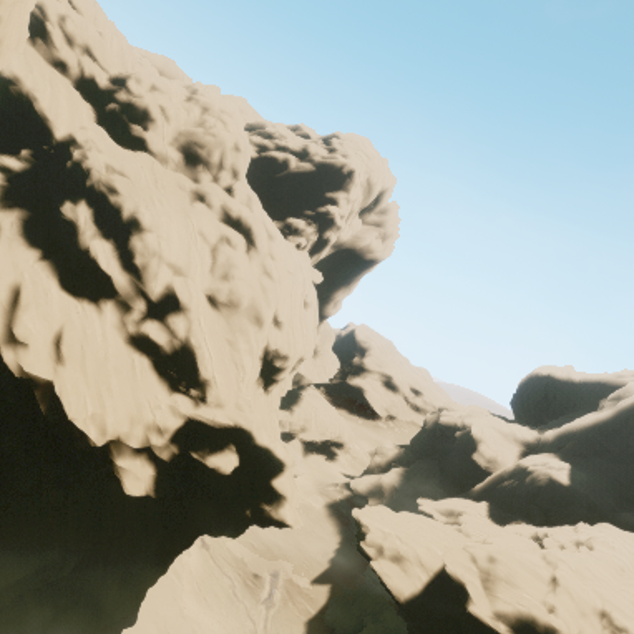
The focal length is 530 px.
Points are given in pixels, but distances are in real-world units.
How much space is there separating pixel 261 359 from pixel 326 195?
2698 centimetres

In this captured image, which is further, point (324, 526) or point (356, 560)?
point (324, 526)

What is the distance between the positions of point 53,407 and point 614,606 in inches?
1497

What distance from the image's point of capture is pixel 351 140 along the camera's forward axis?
7073 centimetres

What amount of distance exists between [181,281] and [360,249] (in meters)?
38.1

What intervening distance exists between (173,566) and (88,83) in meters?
42.4

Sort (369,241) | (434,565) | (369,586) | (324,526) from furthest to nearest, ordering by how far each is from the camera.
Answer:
1. (369,241)
2. (324,526)
3. (369,586)
4. (434,565)

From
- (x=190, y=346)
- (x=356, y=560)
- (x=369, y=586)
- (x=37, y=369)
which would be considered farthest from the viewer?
(x=356, y=560)

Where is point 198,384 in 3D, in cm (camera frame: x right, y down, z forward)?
(-746, 442, 3505)

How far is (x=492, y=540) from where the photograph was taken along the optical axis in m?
42.6

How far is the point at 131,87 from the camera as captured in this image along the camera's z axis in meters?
47.0

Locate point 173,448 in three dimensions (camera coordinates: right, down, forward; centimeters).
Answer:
(-838, 793, 3227)

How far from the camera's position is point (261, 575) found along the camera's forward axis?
56.4 m

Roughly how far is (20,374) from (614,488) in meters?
59.7

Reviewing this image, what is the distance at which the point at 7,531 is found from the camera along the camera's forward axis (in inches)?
1134

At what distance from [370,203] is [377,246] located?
6.10 m

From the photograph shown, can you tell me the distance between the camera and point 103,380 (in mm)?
32029

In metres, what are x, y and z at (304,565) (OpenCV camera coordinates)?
(-1.23, 28.50, 59.69)

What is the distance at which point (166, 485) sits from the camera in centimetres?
3184

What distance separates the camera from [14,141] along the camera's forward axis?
40430 millimetres

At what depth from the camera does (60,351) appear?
31512 millimetres

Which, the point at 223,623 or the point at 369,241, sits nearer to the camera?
the point at 223,623

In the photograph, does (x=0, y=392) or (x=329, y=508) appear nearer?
(x=0, y=392)
